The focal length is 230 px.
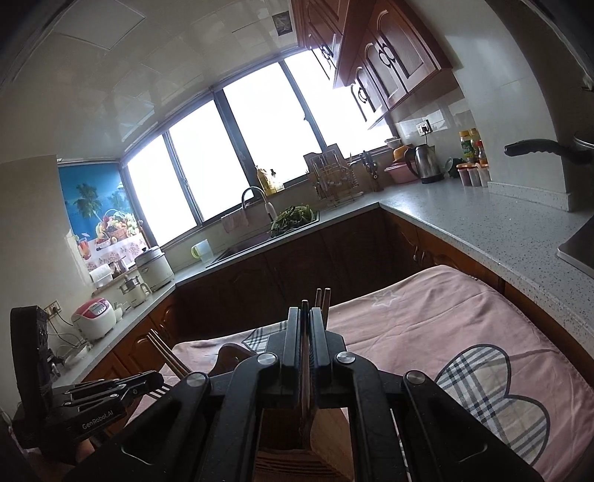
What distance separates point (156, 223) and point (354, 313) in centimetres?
241.5

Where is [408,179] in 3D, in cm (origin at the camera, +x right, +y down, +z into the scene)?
(71.1, -50.1, 135.7)

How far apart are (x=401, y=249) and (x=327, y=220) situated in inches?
16.47

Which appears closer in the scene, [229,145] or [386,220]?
[386,220]

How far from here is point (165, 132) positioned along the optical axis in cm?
177.9

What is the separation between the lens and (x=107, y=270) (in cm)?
135.1

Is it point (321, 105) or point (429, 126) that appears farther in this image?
point (321, 105)

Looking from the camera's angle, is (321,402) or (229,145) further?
(229,145)

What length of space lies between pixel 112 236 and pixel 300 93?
85.16 inches

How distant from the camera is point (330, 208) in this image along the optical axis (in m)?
1.569

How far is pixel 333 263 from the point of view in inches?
50.98

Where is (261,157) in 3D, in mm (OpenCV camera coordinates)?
(-358, -856, 1860)

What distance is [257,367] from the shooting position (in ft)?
0.241

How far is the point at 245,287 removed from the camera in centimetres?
138.6

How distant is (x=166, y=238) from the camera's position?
2158mm

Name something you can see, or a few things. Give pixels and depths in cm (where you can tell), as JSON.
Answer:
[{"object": "pink cloth", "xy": [464, 341], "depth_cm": 25.1}, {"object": "holder", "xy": [297, 438]}, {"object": "thin metal utensil", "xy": [305, 371]}]

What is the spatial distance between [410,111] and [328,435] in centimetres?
164.5

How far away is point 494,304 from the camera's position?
27.1 centimetres
